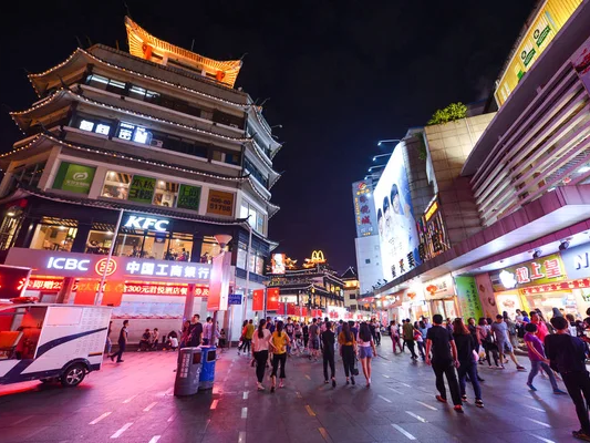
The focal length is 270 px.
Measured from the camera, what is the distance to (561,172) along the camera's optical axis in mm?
11381

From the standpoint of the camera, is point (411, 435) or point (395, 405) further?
point (395, 405)

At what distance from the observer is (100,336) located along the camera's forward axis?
9586 mm

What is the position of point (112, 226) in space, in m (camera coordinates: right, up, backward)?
(-14.37, -0.38, -21.32)

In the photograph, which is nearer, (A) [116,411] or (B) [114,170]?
(A) [116,411]

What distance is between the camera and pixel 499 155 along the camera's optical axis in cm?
1537

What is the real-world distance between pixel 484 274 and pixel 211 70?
1496 inches

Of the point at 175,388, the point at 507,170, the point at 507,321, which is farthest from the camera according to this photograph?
the point at 507,170

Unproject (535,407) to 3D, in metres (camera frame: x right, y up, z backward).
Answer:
(5.40, -4.16, -5.97)

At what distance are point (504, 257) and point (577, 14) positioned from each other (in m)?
10.5

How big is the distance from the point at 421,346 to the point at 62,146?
29.5 meters

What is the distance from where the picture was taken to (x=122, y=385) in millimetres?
8768

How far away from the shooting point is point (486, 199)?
1764 centimetres

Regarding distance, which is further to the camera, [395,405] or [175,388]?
[175,388]

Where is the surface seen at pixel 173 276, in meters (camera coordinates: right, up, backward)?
(-8.59, -3.86, -19.07)

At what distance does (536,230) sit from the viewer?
35.4 feet

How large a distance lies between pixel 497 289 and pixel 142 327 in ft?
79.6

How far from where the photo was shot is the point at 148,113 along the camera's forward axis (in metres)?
25.6

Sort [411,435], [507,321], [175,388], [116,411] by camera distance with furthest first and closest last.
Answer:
[507,321] → [175,388] → [116,411] → [411,435]

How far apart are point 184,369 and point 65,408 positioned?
2.62 m

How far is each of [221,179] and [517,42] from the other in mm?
23750

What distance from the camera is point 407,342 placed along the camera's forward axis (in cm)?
1443

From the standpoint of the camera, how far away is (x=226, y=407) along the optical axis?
6.46 meters
